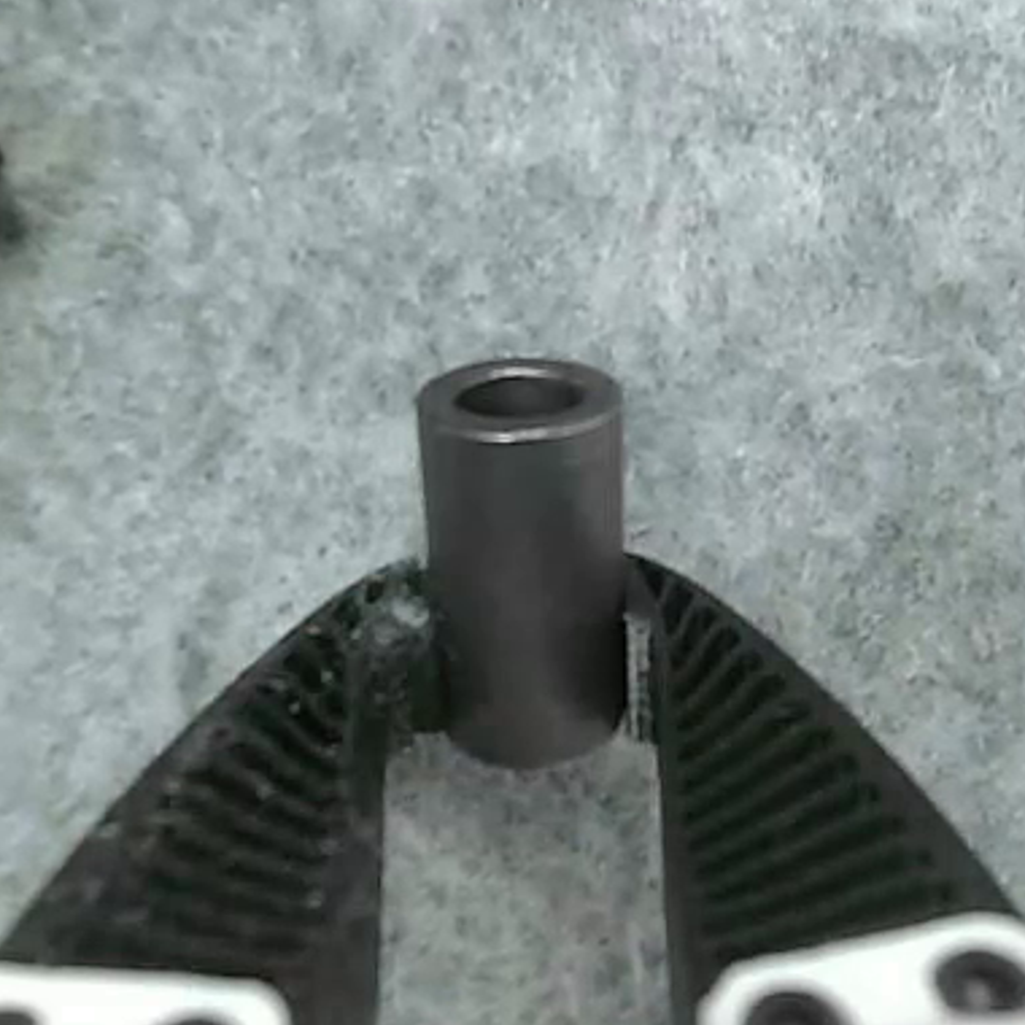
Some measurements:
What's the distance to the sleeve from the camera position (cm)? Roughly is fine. about 11 centimetres
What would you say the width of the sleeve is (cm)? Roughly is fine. about 2 centimetres
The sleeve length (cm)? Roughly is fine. about 4 centimetres
